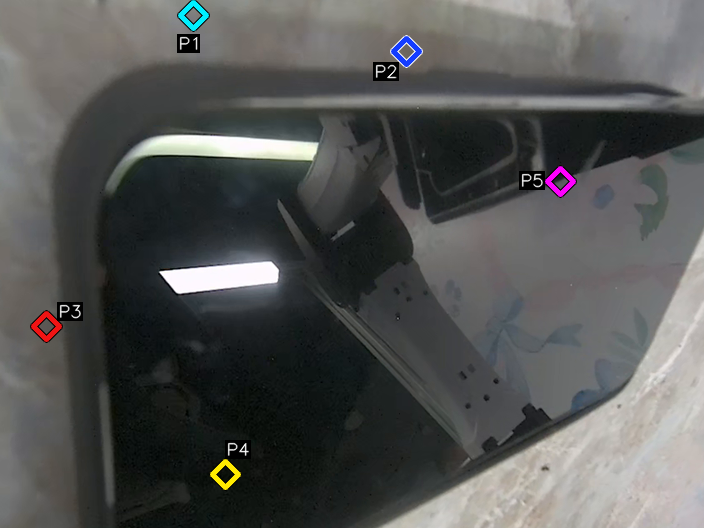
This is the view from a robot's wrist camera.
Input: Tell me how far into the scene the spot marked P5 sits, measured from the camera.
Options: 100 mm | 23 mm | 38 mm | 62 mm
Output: 100 mm
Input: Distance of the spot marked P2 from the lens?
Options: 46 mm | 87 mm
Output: 87 mm
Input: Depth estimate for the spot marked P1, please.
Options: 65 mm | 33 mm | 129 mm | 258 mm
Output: 65 mm
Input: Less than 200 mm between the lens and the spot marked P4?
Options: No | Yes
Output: Yes
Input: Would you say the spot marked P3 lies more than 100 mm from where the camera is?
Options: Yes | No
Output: No
